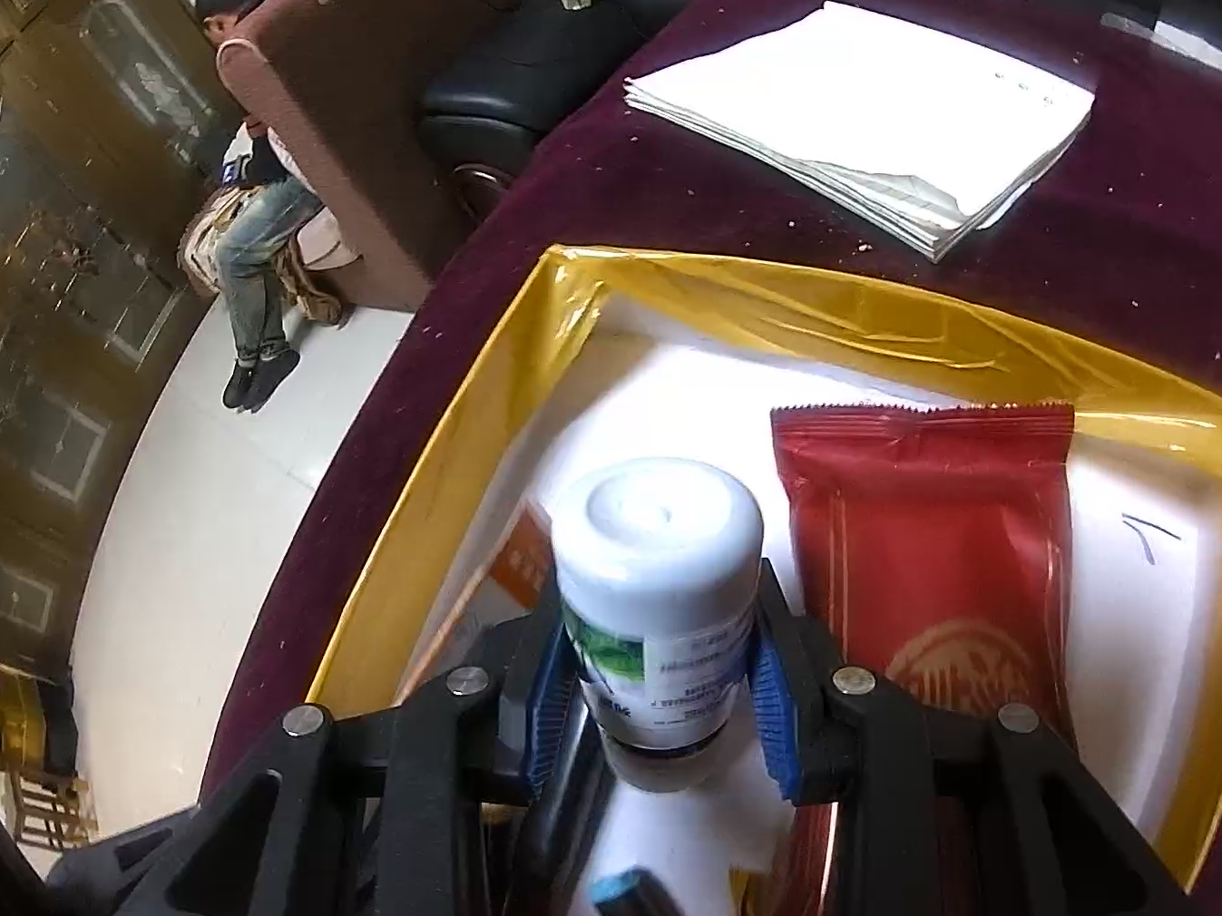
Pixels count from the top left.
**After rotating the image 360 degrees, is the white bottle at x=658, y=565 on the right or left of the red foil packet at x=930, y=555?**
left

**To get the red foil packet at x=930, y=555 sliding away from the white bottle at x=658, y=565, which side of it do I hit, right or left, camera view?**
left

